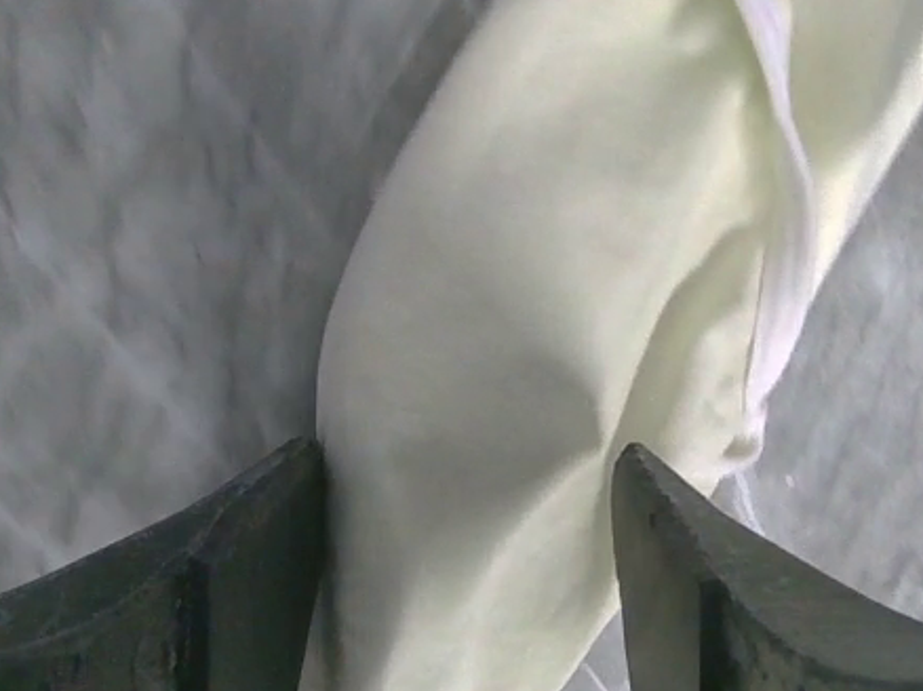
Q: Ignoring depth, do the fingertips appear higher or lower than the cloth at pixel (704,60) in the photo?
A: lower
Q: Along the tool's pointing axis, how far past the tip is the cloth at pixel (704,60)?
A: 4.5 cm
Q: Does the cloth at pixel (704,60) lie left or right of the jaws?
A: right
